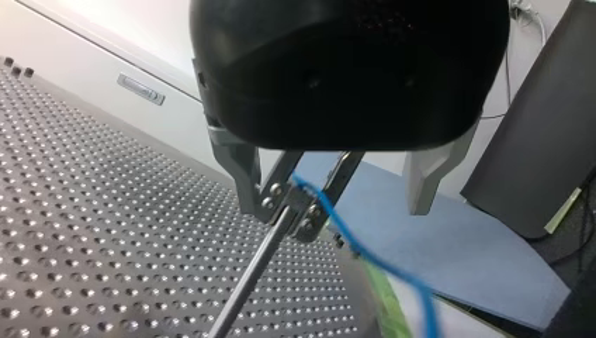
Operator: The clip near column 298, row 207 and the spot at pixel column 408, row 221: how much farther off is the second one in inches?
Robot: 29
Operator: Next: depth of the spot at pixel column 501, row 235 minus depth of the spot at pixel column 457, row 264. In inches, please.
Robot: 9
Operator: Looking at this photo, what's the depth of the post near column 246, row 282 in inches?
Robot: 8
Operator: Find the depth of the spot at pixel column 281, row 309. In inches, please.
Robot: 14
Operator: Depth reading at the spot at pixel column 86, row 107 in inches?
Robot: 23
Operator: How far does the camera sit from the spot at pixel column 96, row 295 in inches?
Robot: 10
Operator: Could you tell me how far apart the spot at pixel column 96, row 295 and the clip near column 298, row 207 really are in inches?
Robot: 6
